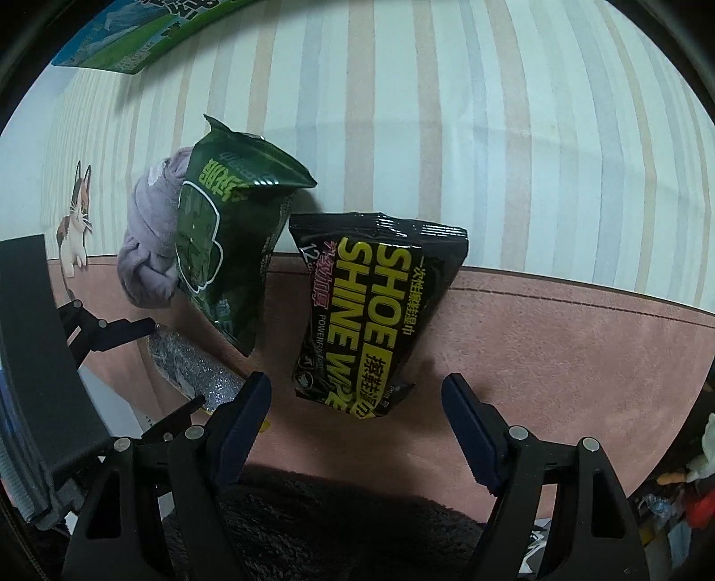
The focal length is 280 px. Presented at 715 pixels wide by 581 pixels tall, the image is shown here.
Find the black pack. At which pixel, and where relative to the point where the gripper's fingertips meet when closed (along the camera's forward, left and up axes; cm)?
(375, 313), offset (-0.9, -0.8, 3.2)

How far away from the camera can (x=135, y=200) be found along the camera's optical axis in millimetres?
128

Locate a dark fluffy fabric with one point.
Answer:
(335, 527)

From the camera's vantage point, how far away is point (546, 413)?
134mm

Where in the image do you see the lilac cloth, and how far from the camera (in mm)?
(148, 241), 140 mm

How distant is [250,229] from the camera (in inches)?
4.40

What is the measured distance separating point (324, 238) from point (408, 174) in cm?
5.2

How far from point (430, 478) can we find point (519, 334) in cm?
13.0

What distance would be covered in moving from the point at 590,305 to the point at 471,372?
0.080 meters

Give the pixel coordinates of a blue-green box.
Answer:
[148, 35]

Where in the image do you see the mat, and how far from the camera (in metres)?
(558,357), 0.123 metres

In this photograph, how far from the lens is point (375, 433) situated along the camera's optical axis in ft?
0.568

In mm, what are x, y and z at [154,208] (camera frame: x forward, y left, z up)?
(129, 123, 58)

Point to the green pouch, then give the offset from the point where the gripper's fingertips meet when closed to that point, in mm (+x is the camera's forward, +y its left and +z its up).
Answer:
(223, 250), offset (-17, 60, 60)

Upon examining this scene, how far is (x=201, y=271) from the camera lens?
0.120 m

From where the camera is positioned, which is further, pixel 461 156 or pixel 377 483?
pixel 377 483

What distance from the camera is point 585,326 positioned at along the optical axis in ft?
0.372

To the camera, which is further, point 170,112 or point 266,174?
point 170,112

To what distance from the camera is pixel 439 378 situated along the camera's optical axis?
14.8 centimetres

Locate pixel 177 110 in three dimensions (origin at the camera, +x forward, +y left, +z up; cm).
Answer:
(14.1, 13.8, 15.0)

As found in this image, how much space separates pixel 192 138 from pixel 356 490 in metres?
0.308

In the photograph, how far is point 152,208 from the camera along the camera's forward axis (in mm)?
129

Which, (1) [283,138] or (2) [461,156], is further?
(1) [283,138]
